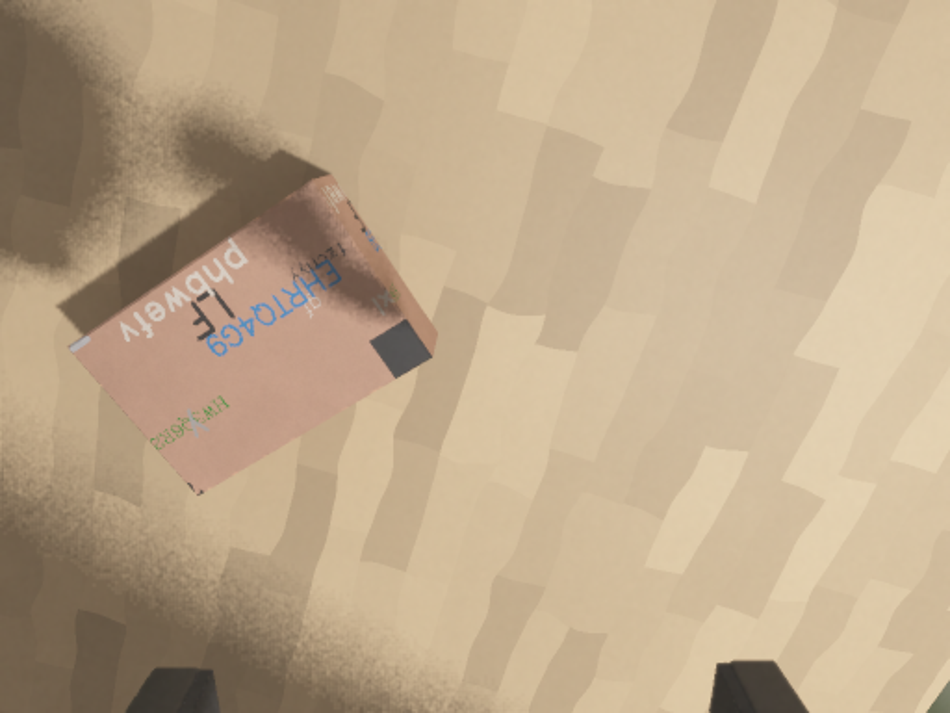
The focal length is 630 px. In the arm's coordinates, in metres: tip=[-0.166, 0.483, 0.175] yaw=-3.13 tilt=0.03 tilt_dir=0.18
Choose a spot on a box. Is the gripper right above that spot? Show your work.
Box: at (260, 337)
Going straight down, the gripper lands at: (475, 362)
Gap right in the image ~ -0.065 m
Gap up in the image ~ 0.018 m
Image right, in the arm's axes = (cos(yaw), sin(yaw)) = (cos(-3.13), sin(-3.13)) = (-1.000, -0.012)
Image up, in the arm's axes = (-sin(yaw), cos(yaw)) = (0.012, -1.000)
Move = gap right * image right + gap up * image up = -0.065 * (-1.000, -0.012) + 0.018 * (0.012, -1.000) = (0.065, -0.017) m
Target = tip + move = (-0.166, 0.483) + (0.065, -0.017) = (-0.101, 0.466) m
Length of the move = sqrt(0.065**2 + (-0.017)**2) = 0.067 m
Lined up (within 0.02 m)? 0.067 >= 0.02, so no
